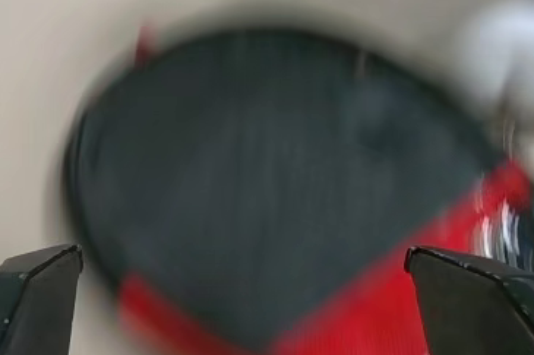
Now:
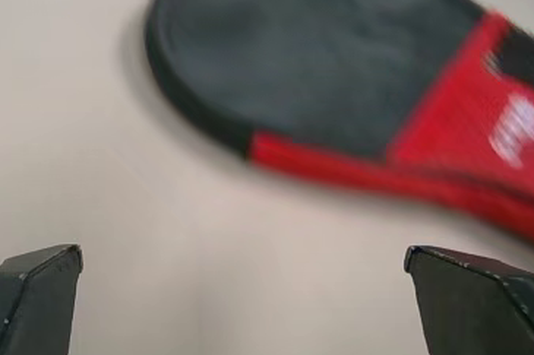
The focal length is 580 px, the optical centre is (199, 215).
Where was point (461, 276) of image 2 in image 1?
on the gripper
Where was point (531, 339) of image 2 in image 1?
on the gripper
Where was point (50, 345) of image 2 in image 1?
on the gripper
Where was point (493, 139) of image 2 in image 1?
hidden
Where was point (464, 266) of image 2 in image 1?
on the gripper
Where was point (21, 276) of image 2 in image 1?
on the gripper
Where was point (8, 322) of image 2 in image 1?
on the gripper
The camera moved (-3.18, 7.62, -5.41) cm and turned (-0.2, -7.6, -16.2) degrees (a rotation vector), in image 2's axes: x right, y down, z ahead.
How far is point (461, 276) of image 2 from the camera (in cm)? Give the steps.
Same point in image 1: it moves with the camera, so can't triangulate
Depth by eye ≈ 8.6 cm
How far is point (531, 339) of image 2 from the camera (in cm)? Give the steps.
Same point in image 1: it moves with the camera, so can't triangulate
Depth by eye ≈ 6.8 cm
